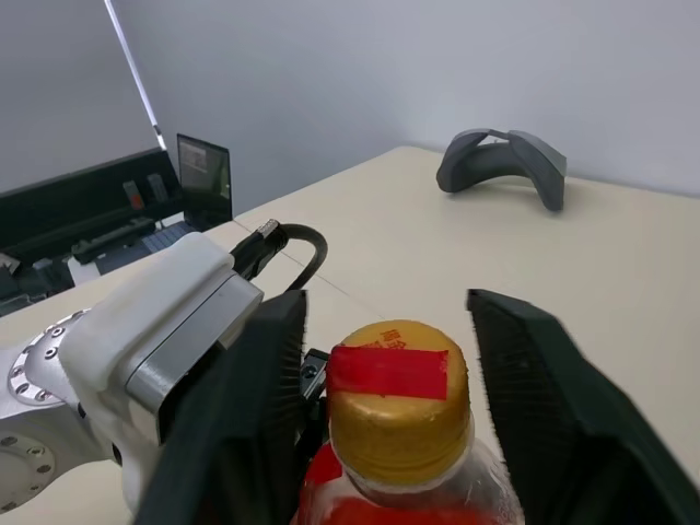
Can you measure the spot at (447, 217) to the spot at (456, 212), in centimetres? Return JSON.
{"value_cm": 1.4}
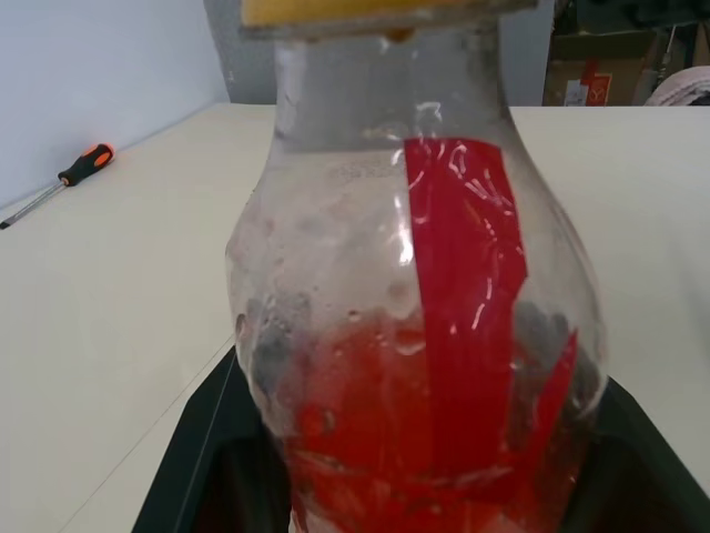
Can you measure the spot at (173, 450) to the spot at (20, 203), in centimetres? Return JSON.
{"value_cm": 61.7}
